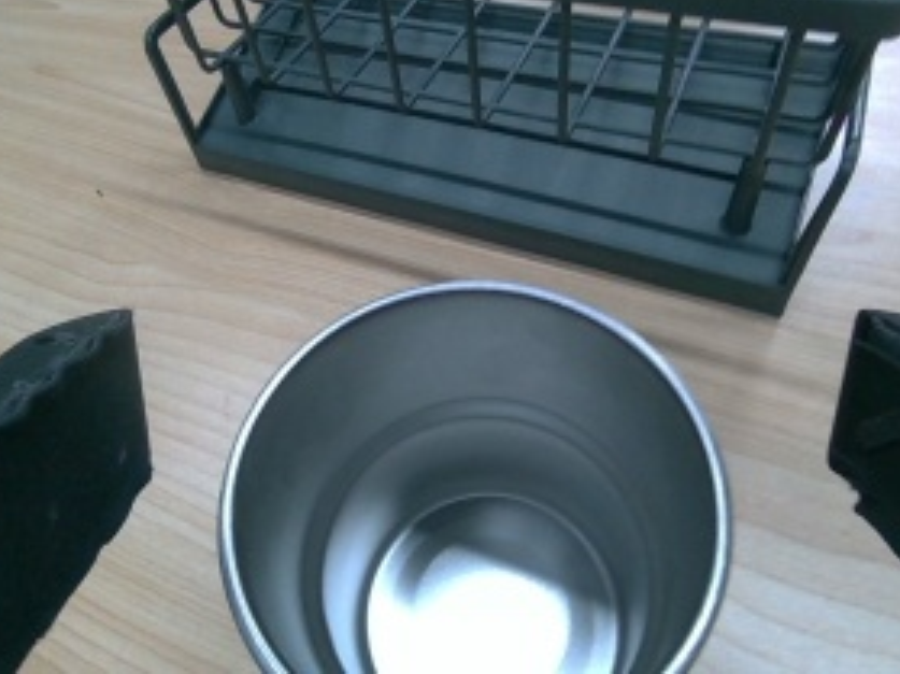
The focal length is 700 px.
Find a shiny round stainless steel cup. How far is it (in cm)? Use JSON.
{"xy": [472, 498], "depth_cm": 17.1}
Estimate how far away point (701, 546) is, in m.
0.11
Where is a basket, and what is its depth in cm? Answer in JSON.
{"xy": [591, 111], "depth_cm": 25.0}
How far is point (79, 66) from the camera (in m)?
0.36
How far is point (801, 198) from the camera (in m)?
0.22
